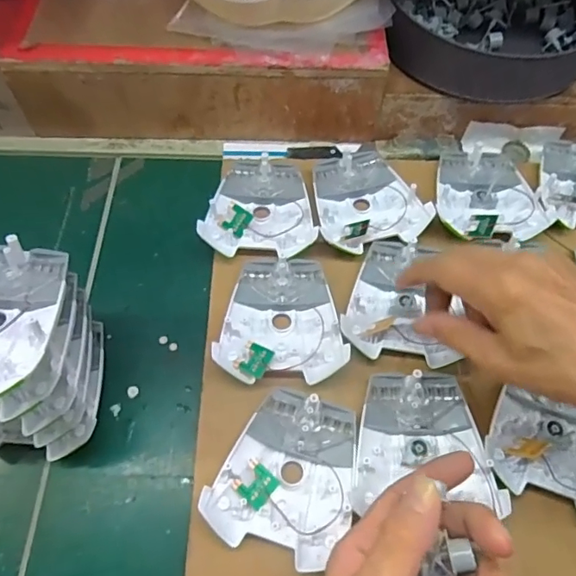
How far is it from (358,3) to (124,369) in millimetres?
384

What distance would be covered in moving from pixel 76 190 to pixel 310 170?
0.229 metres

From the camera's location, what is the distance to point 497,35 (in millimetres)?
472

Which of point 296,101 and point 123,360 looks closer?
point 123,360

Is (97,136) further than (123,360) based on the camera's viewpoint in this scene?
Yes

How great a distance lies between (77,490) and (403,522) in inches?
9.47

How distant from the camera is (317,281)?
42.9 centimetres

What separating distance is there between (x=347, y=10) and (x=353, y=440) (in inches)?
14.69

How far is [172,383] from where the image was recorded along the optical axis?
1.332 feet

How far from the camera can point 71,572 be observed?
13.41 inches

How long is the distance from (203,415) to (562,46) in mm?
477

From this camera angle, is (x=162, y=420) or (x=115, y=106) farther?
(x=115, y=106)

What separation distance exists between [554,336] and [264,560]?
22.7cm

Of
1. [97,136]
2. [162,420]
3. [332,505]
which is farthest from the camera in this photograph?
[97,136]

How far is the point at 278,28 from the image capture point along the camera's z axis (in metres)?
0.454

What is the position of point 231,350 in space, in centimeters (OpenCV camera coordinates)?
(-4.4, 4.8, 39.2)

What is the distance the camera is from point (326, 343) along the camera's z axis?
39.6 centimetres

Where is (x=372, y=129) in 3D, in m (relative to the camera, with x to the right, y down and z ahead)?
(0.085, -0.159, 0.507)

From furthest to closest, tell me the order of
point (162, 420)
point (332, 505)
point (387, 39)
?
point (387, 39) → point (162, 420) → point (332, 505)

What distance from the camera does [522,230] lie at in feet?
1.481

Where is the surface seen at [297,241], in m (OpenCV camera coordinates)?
(0.009, -0.040, 0.443)

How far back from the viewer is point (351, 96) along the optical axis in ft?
1.570

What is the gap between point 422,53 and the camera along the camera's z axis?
0.482m
